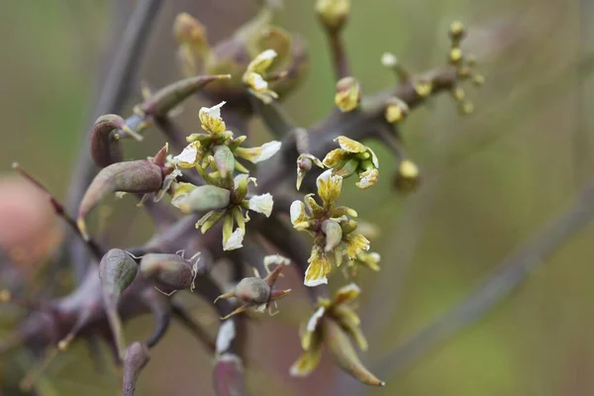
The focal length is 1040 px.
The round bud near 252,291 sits 6.7 in from the camera.
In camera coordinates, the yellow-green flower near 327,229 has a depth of 6.6 in.
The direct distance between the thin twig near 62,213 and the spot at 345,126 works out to 2.3 in.
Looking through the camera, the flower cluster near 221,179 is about 6.6 in away.
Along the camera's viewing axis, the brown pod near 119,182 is 6.5 in out.
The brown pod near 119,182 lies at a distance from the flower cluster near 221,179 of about 0.6 in.
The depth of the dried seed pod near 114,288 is 6.4 in.
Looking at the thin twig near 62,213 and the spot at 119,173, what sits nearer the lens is the spot at 119,173.
